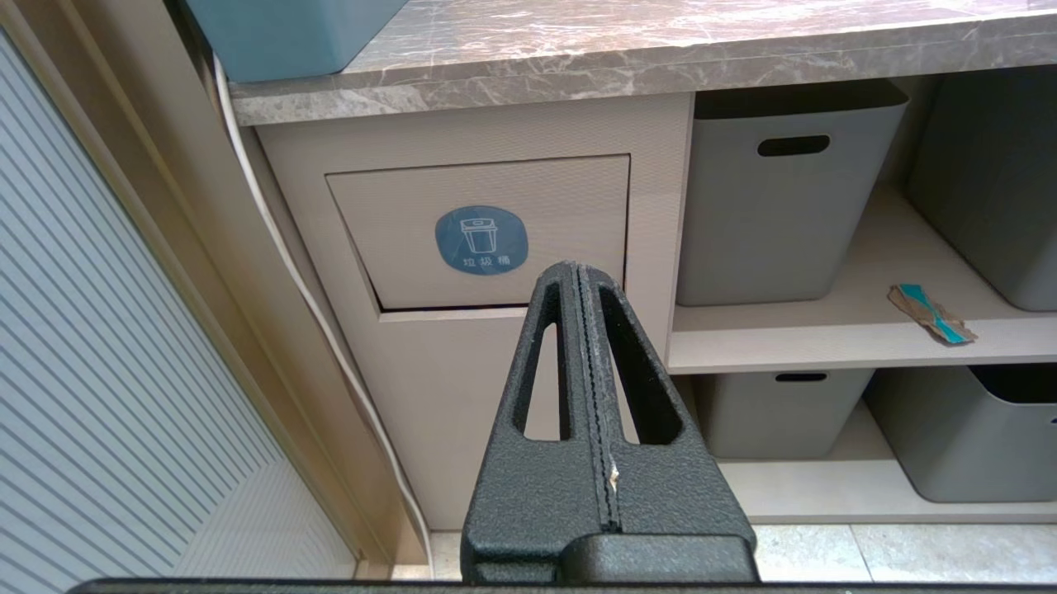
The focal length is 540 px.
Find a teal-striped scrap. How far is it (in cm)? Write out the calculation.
Location: (938, 320)
Endpoints: (894, 285), (965, 344)
Size in the image = √((965 - 894)² + (344 - 285)²) = 92 px
Actual size ≈ 12.4 cm
Depth = focal length × actual size / size in the image = 540 × 12.4 / 92 = 72.8 cm
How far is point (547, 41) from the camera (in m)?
0.438
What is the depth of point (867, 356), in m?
0.707
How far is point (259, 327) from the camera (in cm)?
59.6
